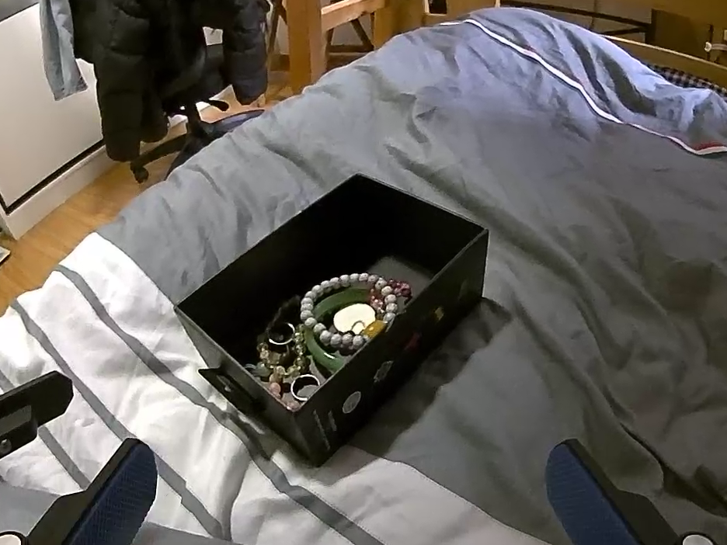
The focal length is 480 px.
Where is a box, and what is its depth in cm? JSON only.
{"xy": [363, 227], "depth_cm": 38.0}
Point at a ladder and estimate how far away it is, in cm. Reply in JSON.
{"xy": [351, 10], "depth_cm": 70.1}
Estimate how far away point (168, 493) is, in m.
0.257
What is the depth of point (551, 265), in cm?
34.1
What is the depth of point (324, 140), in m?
0.442
